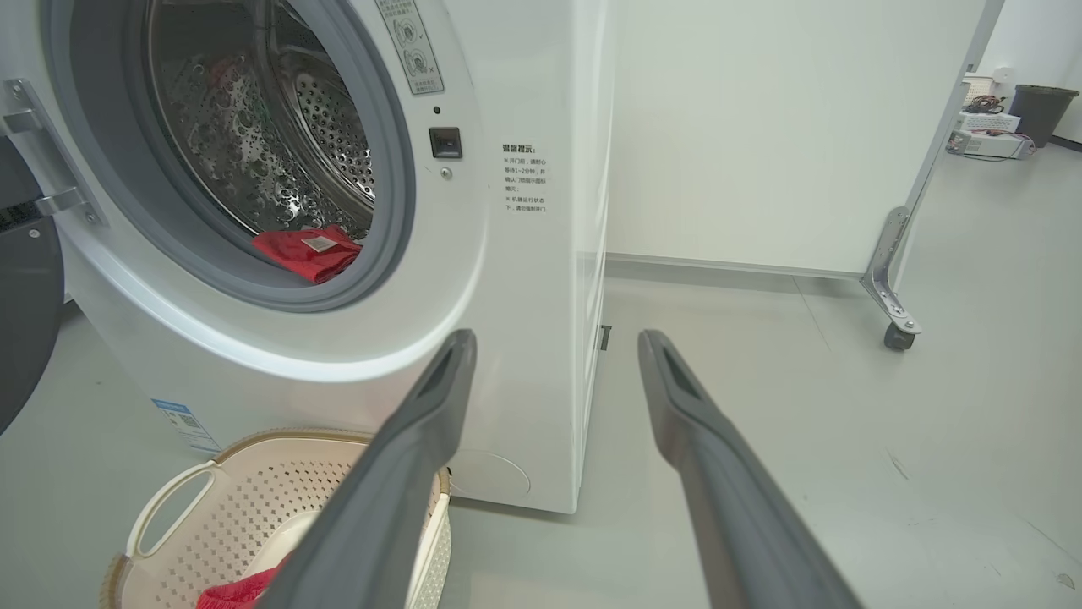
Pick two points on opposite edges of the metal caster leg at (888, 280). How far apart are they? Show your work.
Actual span ≈ 22.4 cm
Opposite edges: (884, 229), (895, 350)
Span in the image = √((895 − 884)² + (350 − 229)²) = 121 px
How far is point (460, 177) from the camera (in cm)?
28.6
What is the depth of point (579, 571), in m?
0.450
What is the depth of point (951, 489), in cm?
51.2
